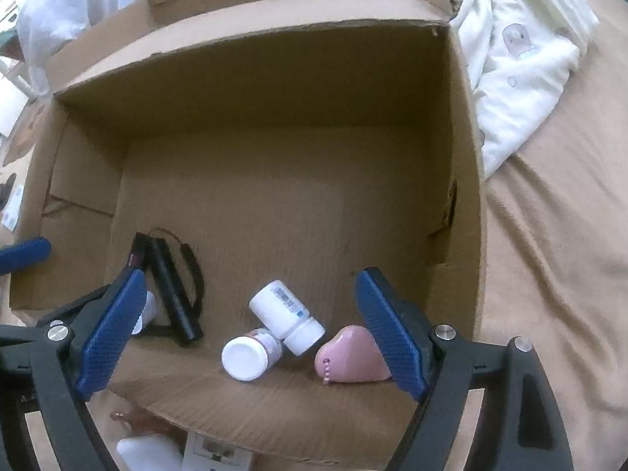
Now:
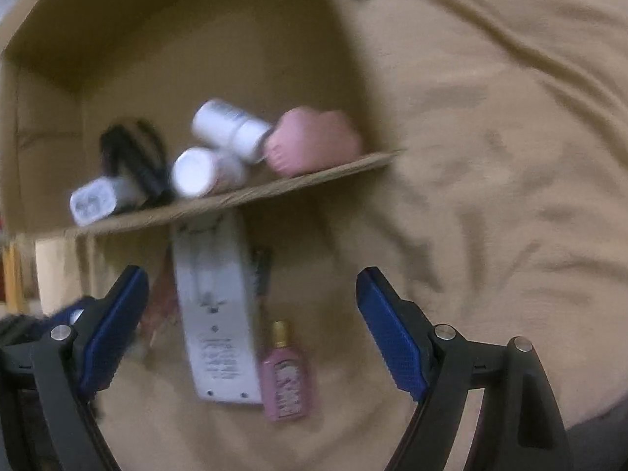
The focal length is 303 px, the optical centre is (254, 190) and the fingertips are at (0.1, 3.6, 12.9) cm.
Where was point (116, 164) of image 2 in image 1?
[145, 273]
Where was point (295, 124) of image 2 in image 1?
[350, 345]
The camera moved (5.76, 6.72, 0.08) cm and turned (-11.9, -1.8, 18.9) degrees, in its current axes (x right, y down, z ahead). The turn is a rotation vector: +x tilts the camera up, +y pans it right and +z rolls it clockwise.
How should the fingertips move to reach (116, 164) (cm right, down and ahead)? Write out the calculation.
Same point in image 1: (145, 273)
Lens distortion: too large to triangulate
Depth by eye ≈ 24.8 cm
Right of the camera ≈ -12.2 cm
Down from the camera ≈ -2.3 cm
Offset = (right, down, depth) − fingertips = (-12.2, -2.3, 24.8) − (0.1, 3.6, 12.9) = (-12.3, -5.9, 11.9) cm
Would the fingertips close on that exact spot? no
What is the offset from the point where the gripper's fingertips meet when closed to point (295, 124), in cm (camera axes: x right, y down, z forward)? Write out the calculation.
Same point in image 1: (350, 345)
Lens distortion: too large to triangulate
Depth by eye ≈ 16.0 cm
Right of the camera = (x − centre x) × depth / focal length = (295 − 254) × 16.0 / 303 = 2.2 cm
Down from the camera = (y − centre y) × depth / focal length = (124 − 190) × 16.0 / 303 = -3.5 cm
Offset = (right, down, depth) − fingertips = (2.2, -3.5, 16.0) − (0.1, 3.6, 12.9) = (2.1, -7.1, 3.1) cm
Would the fingertips close on that exact spot? no
